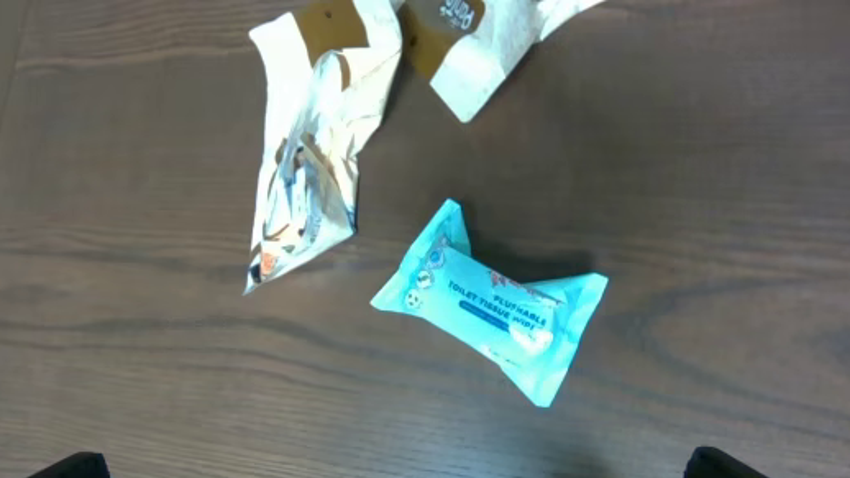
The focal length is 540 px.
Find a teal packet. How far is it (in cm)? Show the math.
Location: (520, 321)
Endpoints: (413, 245), (577, 344)
Span in pixels = sqrt((577 - 413)^2 + (344 - 245)^2) = 192 px
True span ≈ 11.6 cm
Distance from the camera = focal length * true span / span in pixels = 540 * 11.6 / 192 = 32.6 cm
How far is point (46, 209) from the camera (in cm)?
49.8
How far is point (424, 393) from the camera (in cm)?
36.1
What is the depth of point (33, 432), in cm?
45.7
